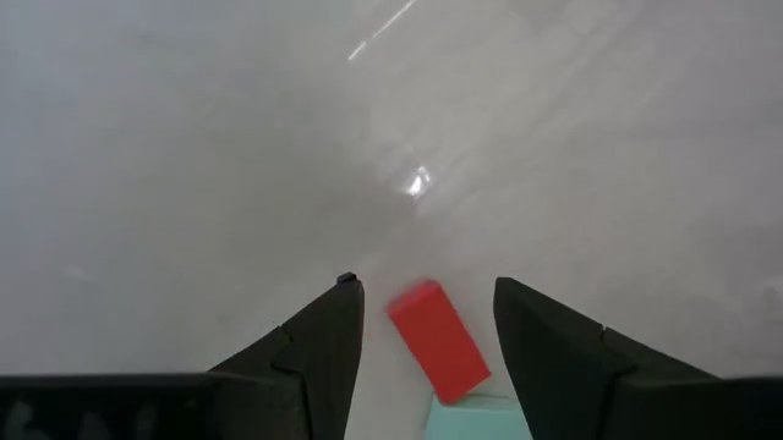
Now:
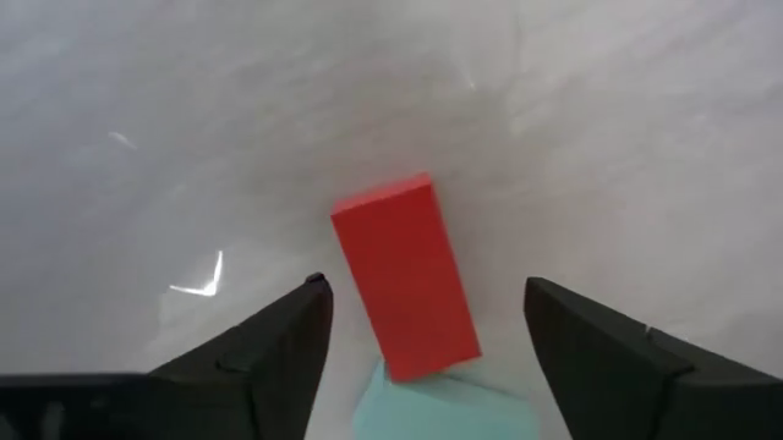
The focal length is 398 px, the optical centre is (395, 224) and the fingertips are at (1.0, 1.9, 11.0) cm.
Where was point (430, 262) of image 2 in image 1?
[451, 328]
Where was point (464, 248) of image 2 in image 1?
[465, 315]
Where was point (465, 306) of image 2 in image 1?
[475, 347]
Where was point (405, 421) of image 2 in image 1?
[455, 429]
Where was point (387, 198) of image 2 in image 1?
[421, 299]
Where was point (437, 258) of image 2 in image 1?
[455, 325]
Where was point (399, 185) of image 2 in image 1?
[421, 289]
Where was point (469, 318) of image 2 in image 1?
[479, 354]
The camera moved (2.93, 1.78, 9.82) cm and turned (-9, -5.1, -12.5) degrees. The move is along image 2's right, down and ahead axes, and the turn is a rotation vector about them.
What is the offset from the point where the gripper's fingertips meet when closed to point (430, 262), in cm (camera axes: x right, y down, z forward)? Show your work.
Match in image 1: (451, 328)
Lens distortion: small
With the camera's turn undone = (451, 328) rotated by (9, 5.1, 12.5) degrees = (468, 278)
Parallax in x = 468 - 430 = 38 px
Pixels from centre = 468 - 395 = 73 px
Depth = (focal length × move right - pixels from centre × move ahead) / parallax = (398 × 2.93 - 73 × 9.82) / 38 = (1166.14 - 716.86) / 38 = 449.28 / 38 = 11.8 cm
Right of the camera = (x - centre x) × depth / focal length = (430 - 395) × 11.8 / 398 = 1.0 cm
Down from the camera = (y - centre y) × depth / focal length = (262 - 224) × 11.8 / 398 = 1.1 cm
Offset = (right, down, depth) - fingertips = (1.0, 1.1, 11.8) - (1.0, 1.9, 11.0) = (0.0, -0.8, 0.8) cm
Between the fingers? maybe
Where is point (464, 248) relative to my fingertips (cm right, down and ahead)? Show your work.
Match in image 1: (465, 315)
Lens distortion: small
With the camera's turn undone = (465, 315) rotated by (9, 5.1, 12.5) degrees = (485, 269)
Parallax in x = 485 - 464 = 21 px
Pixels from centre = 485 - 395 = 90 px
Depth = (focal length × move right - pixels from centre × move ahead) / parallax = (398 × 2.93 - 90 × 9.82) / 21 = (1166.14 - 883.8) / 21 = 282.34 / 21 = 13.4 cm
Right of the camera = (x - centre x) × depth / focal length = (464 - 395) × 13.4 / 398 = 2.3 cm
Down from the camera = (y - centre y) × depth / focal length = (248 - 224) × 13.4 / 398 = 0.8 cm
Offset = (right, down, depth) - fingertips = (2.3, 0.8, 13.4) - (1.0, 1.9, 11.0) = (1.3, -1.1, 2.4) cm
Between the fingers? no
